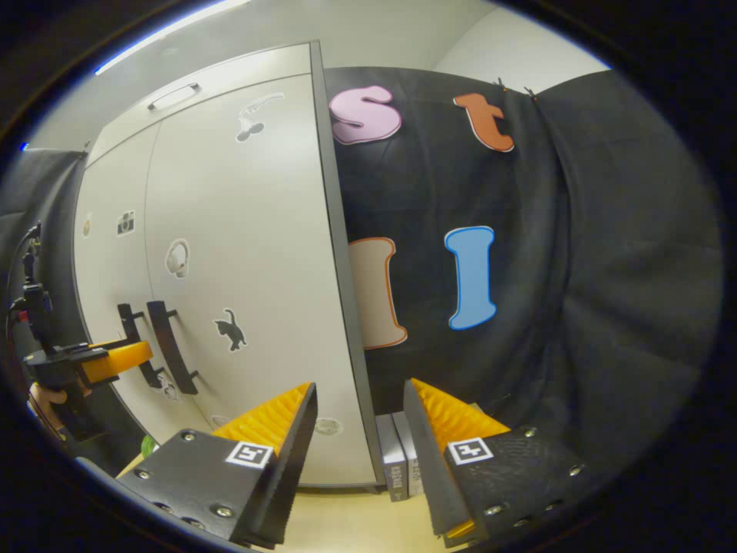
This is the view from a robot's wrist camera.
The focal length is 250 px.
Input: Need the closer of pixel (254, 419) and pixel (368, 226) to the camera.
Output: pixel (254, 419)
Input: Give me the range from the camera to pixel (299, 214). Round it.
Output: around 25 cm
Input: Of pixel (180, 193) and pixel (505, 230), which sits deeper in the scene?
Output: pixel (505, 230)
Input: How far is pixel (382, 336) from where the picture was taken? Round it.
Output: around 60 cm
